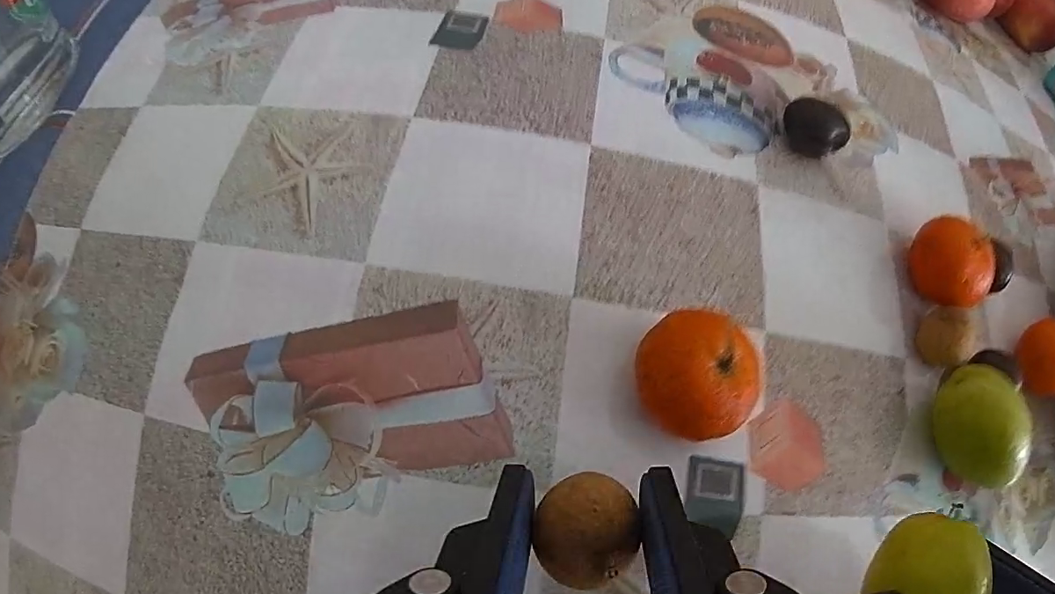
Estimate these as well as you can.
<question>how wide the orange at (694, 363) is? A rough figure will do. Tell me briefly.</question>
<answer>About 3 centimetres across.</answer>
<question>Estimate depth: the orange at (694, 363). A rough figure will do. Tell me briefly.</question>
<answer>14 centimetres.</answer>
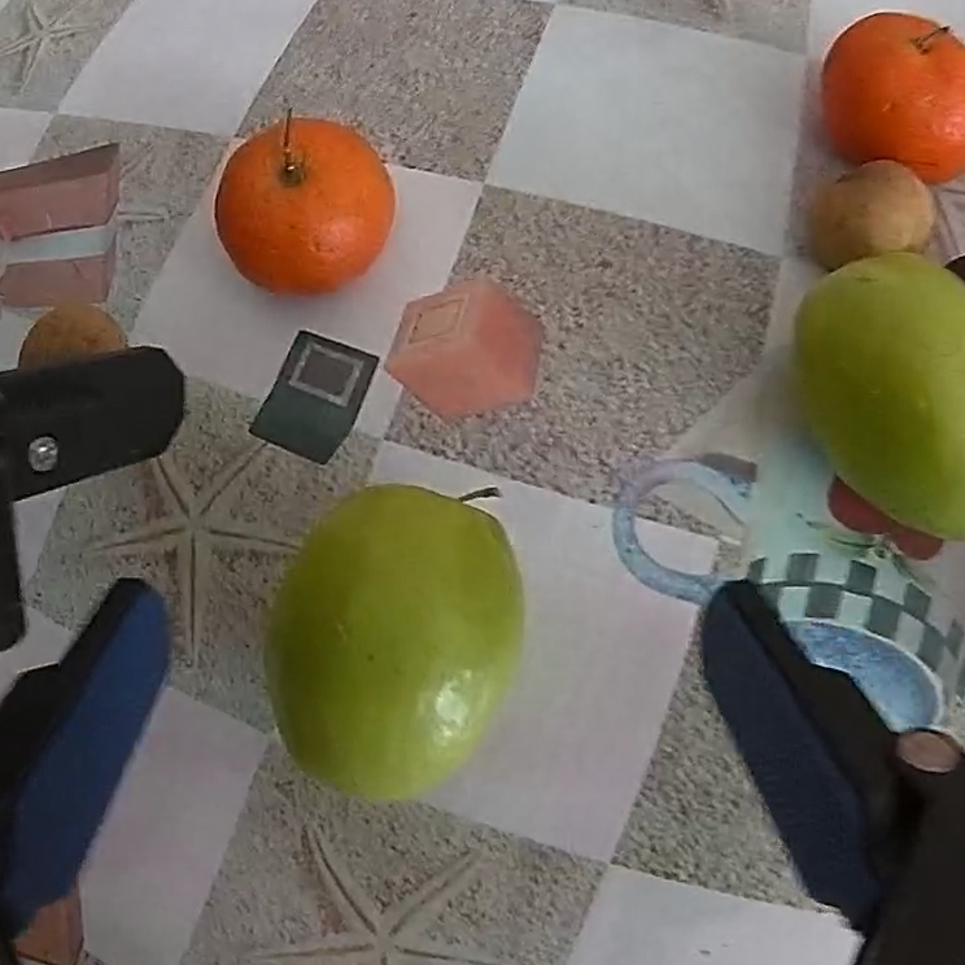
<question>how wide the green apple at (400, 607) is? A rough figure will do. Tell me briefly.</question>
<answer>About 4 centimetres across.</answer>
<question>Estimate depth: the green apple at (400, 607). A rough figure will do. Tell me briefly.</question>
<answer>11 centimetres.</answer>
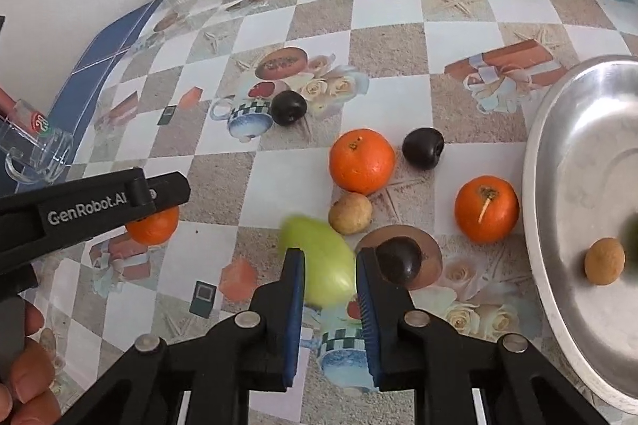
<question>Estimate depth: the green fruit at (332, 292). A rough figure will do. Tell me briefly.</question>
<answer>17 centimetres.</answer>
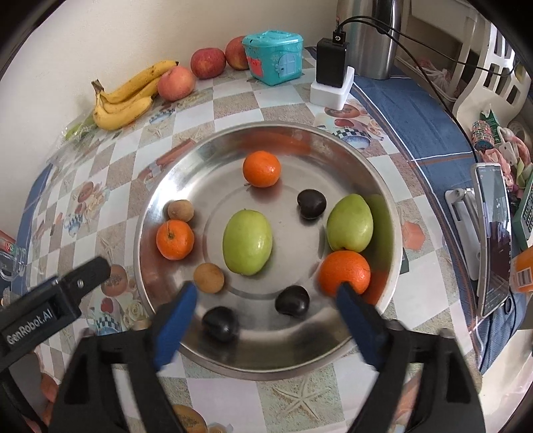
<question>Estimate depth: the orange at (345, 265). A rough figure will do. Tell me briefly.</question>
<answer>13 centimetres.</answer>
